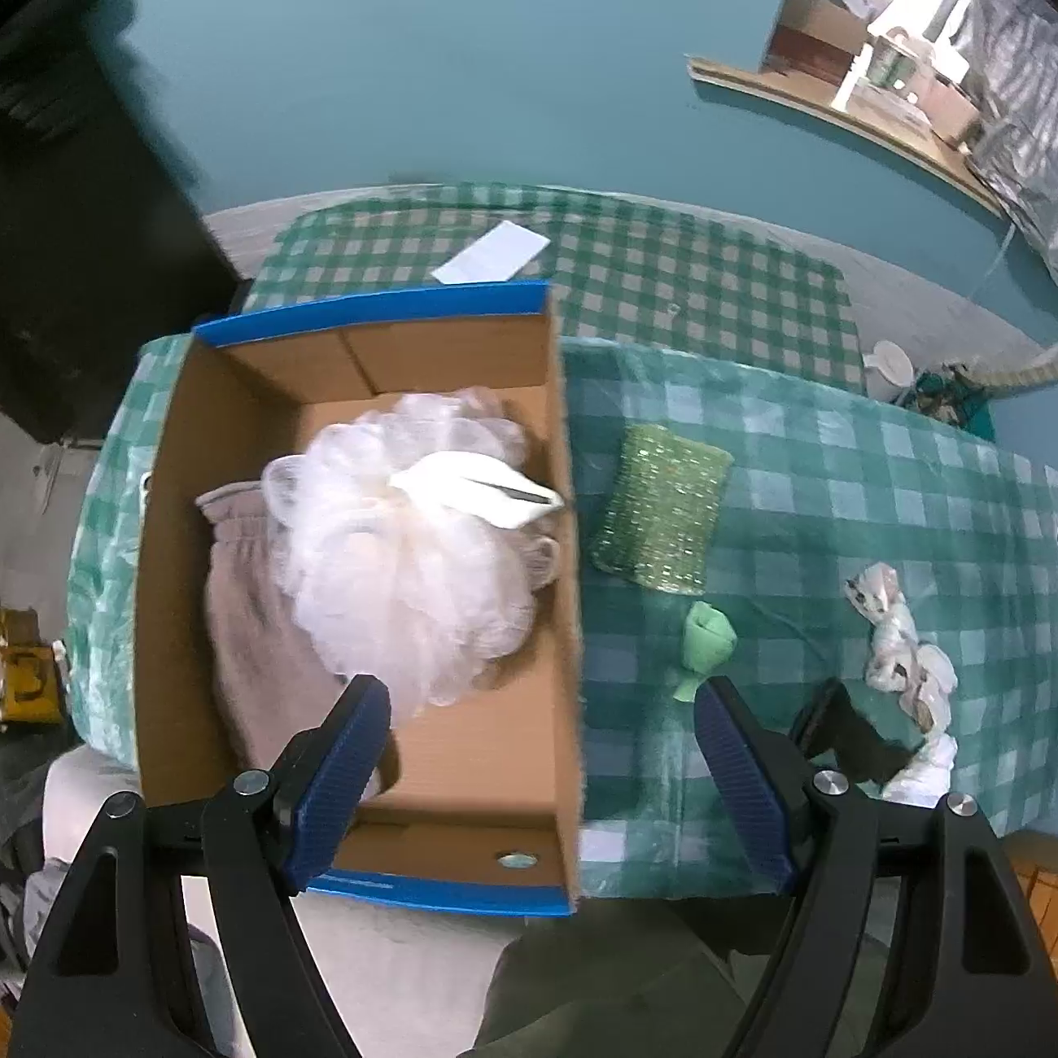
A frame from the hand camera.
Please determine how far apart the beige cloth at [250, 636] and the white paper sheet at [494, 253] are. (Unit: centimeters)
76.8
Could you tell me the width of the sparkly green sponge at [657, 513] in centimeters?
7.4
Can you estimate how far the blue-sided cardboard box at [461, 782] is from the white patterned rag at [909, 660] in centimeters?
31.2
